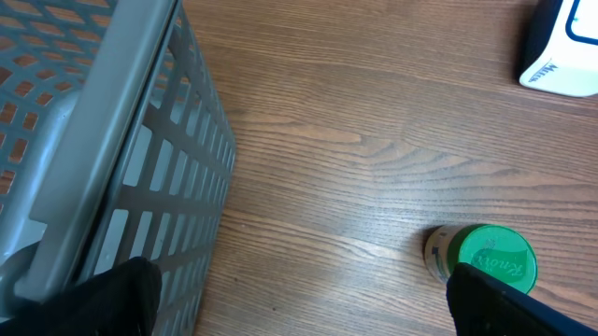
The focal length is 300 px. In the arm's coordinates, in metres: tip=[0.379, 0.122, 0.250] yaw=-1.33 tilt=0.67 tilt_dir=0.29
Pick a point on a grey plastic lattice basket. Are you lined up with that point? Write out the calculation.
Grey plastic lattice basket: pixel (117, 149)
Spot straight below the gripper: (306, 246)
Error right in the picture ≈ -0.050 m
Error up in the picture ≈ 0.035 m
Picture right, in the arm's axes = (cos(yaw), sin(yaw)) = (cos(-1.33), sin(-1.33)) = (0.238, -0.971)
Picture up, in the arm's axes = (-sin(yaw), cos(yaw)) = (0.971, 0.238)
Move = error right × picture right + error up × picture up = -0.050 × (0.238, -0.971) + 0.035 × (0.971, 0.238) = (0.022, 0.057) m
Target = tip + move = (0.379, 0.122) + (0.022, 0.057) = (0.401, 0.179) m
Distance to move = √(0.022² + 0.057²) = 0.061 m
Lined up (within 0.02 m)? 0.061 ≥ 0.02, so no
